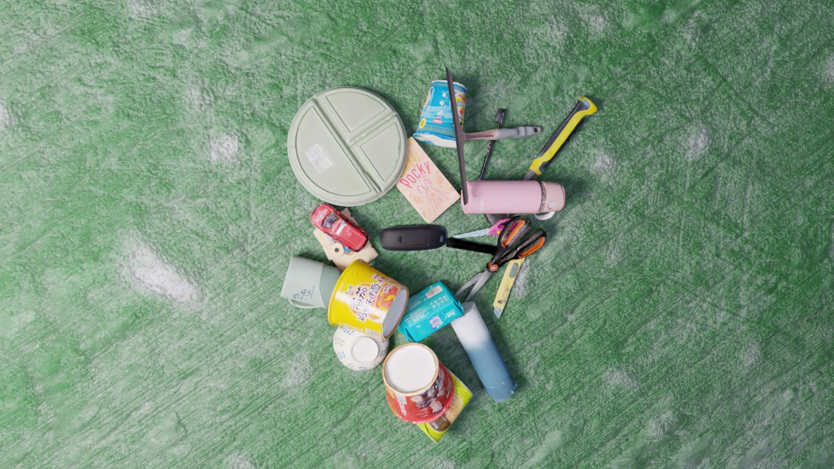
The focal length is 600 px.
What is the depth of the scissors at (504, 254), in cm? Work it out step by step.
Edges: (455, 293), (542, 229)
Real size across the view ≈ 22.2 cm
Size in pixels = √((542 − 455)² + (293 − 229)²) = 108 px
Distance = focal length × real size ÷ size in pixels = 600 × 22.2 ÷ 108 = 123.3 cm
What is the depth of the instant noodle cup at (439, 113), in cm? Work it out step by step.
Edges: (454, 81), (435, 145)
Real size across the view ≈ 12.9 cm
Size in pixels = √((454 − 435)² + (145 − 81)²) = 67 px
Distance = focal length × real size ÷ size in pixels = 600 × 12.9 ÷ 67 = 115.5 cm
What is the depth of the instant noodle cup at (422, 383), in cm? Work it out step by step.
Edges: (418, 342), (418, 423)
Real size across the view ≈ 15.6 cm
Size in pixels = 423 − 342 = 81 px
Distance = focal length × real size ÷ size in pixels = 600 × 15.6 ÷ 81 = 115.6 cm
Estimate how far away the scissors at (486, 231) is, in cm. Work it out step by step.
Edges: (454, 238), (511, 218)
Real size across the view ≈ 12.1 cm
Size in pixels = √((511 − 454)² + (238 − 218)²) = 60 px
Distance = focal length × real size ÷ size in pixels = 600 × 12.1 ÷ 60 = 121.0 cm
